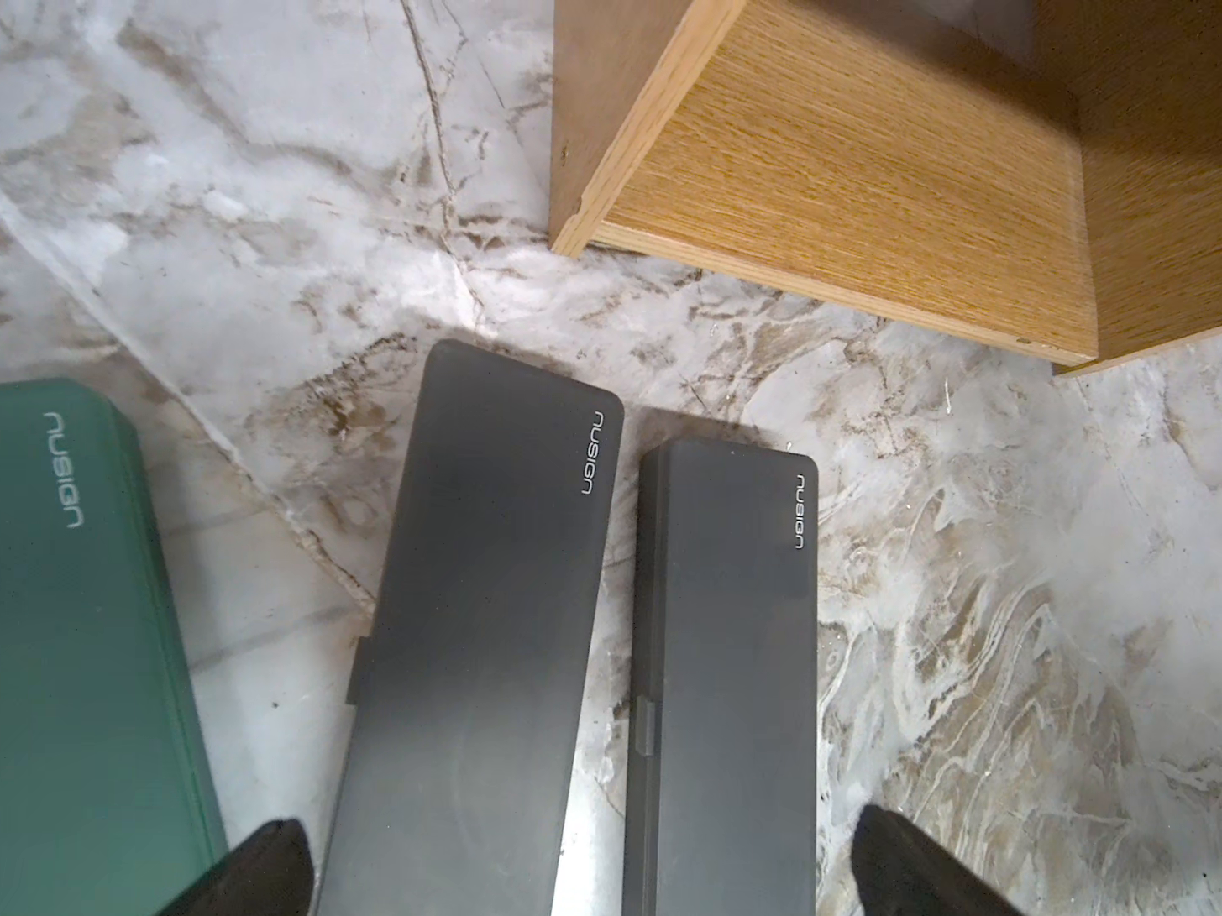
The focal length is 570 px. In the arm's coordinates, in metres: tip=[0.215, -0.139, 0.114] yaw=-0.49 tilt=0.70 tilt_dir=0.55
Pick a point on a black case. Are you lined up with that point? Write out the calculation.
Black case: at (718, 914)
Where the gripper would land if it went straight down: (476, 735)
Error right in the image ≈ 0.084 m
Error up in the image ≈ -0.063 m
Image right, in the arm's axes = (cos(yaw), sin(yaw)) = (cos(-0.49), sin(-0.49)) = (0.882, -0.471)
Image up, in the arm's axes = (-sin(yaw), cos(yaw)) = (0.471, 0.882)
Move = error right × image right + error up × image up = 0.084 × (0.882, -0.471) + (-0.063) × (0.471, 0.882) = (0.044, -0.095) m
New position = tip + move = (0.215, -0.139) + (0.044, -0.095) = (0.259, -0.234) m
Length of the move = √(0.044² + (-0.095)²) = 0.105 m
Lined up (within 0.02 m)? 0.105 ≥ 0.02, so no
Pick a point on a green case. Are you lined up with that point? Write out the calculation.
Green case: at (1, 803)
Where the gripper would land if it went straight down: (476, 735)
Error right in the image ≈ -0.110 m
Error up in the image ≈ -0.006 m
Image right, in the arm's axes = (cos(yaw), sin(yaw)) = (cos(-0.49), sin(-0.49)) = (0.882, -0.471)
Image up, in the arm's axes = (-sin(yaw), cos(yaw)) = (0.471, 0.882)
Move = error right × image right + error up × image up = -0.110 × (0.882, -0.471) + (-0.006) × (0.471, 0.882) = (-0.100, 0.047) m
New position = tip + move = (0.215, -0.139) + (-0.100, 0.047) = (0.115, -0.092) m
Length of the move = √((-0.100)² + 0.047²) = 0.110 m
Lined up (within 0.02 m)? 0.110 ≥ 0.02, so no
